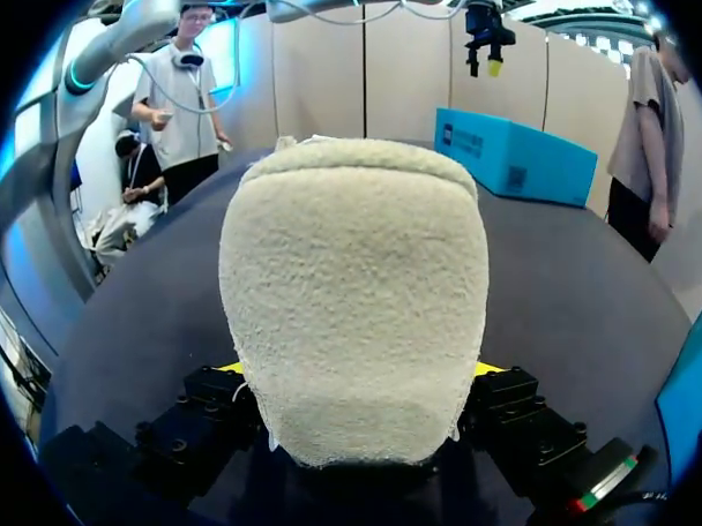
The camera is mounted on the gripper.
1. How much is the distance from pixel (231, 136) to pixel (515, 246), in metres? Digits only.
2.187
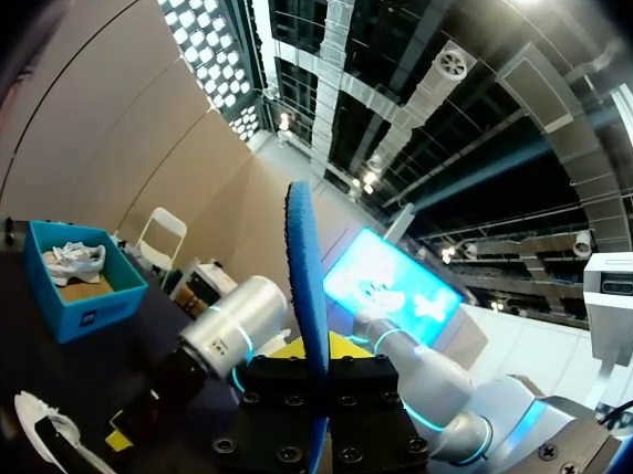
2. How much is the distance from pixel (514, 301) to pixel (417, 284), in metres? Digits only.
8.068
